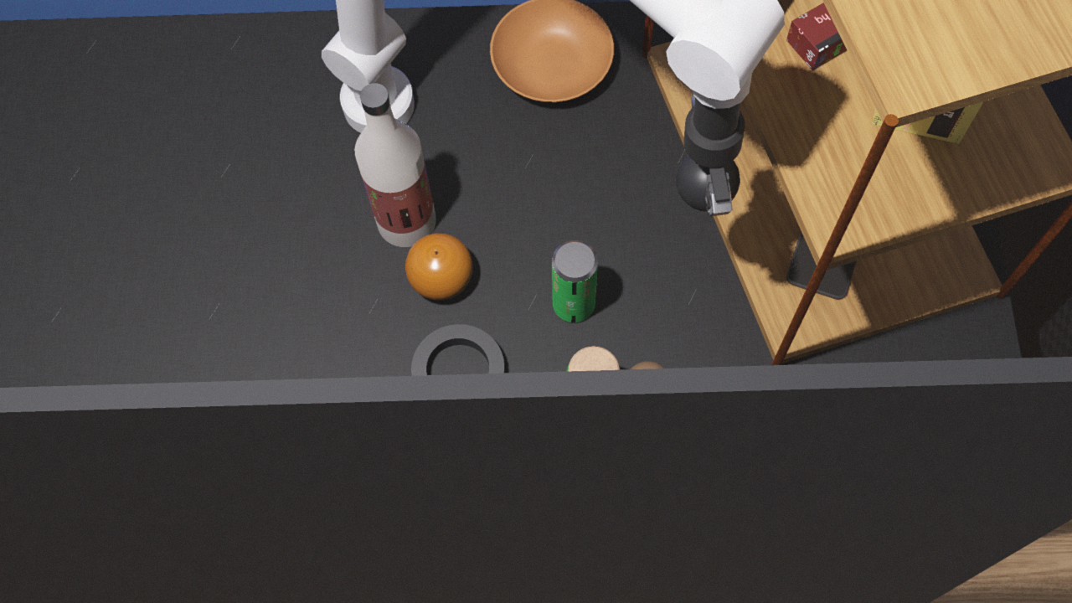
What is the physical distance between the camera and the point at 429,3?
221.5 cm

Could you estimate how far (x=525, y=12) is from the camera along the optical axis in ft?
5.542

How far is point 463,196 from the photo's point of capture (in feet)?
5.311

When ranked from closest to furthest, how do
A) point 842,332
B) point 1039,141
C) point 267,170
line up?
1. point 1039,141
2. point 842,332
3. point 267,170

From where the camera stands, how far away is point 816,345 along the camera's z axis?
1.514 m

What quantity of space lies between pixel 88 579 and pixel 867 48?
3.857ft

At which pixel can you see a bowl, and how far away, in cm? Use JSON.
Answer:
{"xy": [552, 49], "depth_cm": 169.7}

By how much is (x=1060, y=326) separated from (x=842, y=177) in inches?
23.11

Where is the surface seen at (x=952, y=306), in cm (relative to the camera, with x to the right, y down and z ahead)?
(51.0, 0.6, 153.0)

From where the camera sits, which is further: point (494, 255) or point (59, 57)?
point (59, 57)

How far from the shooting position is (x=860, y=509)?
134.2cm

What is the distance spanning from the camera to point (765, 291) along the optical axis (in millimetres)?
1542

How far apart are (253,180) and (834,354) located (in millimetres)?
774

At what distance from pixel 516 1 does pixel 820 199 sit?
1.082m

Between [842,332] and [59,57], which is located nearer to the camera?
[842,332]

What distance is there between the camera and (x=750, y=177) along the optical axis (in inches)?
63.12

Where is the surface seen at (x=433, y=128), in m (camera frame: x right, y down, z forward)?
(-0.136, -0.229, 1.658)

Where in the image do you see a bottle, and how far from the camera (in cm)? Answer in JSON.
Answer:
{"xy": [394, 172], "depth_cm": 141.6}

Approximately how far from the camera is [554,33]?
5.592 feet
